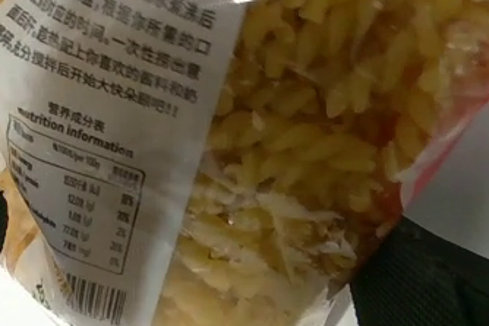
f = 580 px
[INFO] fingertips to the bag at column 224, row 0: 7.3 centimetres
